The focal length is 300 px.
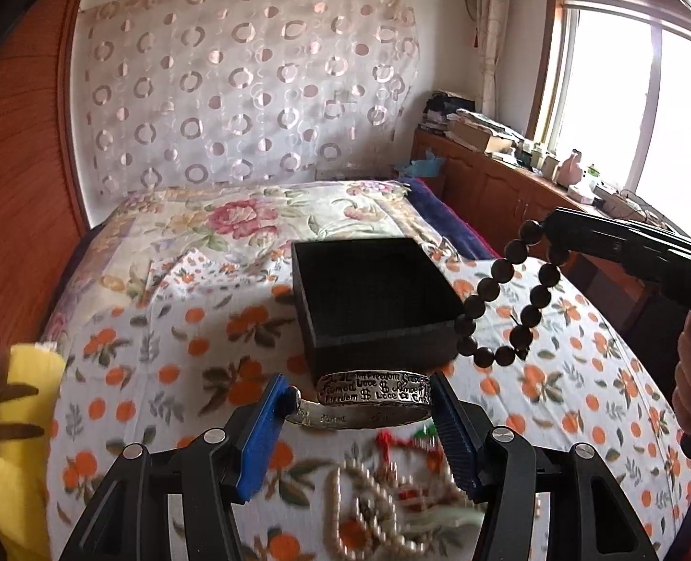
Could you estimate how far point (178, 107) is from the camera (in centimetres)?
140.9

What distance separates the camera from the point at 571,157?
1.131m

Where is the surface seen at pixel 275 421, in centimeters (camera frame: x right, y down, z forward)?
(-2.6, 5.0, 9.5)

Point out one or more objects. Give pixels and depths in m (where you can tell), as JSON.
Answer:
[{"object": "cluttered wooden cabinet", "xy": [503, 169], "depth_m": 1.380}, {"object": "engraved silver bangle", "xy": [376, 391]}, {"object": "pearl necklace", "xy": [369, 519]}, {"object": "black open box", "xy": [374, 304], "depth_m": 0.298}, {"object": "orange-print sheet", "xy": [167, 351], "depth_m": 0.228}, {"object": "yellow plush toy", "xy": [8, 447]}]

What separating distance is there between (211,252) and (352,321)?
71.1 centimetres

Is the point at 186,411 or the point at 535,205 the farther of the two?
the point at 535,205

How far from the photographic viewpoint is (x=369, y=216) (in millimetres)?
1104

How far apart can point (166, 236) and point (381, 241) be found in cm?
88.4

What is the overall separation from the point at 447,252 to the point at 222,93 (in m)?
1.654

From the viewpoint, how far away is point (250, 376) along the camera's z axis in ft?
0.722

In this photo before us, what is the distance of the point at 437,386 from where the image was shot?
10.2 cm

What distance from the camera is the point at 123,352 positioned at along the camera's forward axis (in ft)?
0.715

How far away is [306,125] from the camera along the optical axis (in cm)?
180.1

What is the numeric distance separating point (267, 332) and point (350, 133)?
1.983 metres

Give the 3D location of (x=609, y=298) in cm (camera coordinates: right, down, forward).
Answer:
(145.2, 6.2, 114.3)

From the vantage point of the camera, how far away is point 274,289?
0.306 meters

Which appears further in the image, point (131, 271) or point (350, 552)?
point (131, 271)
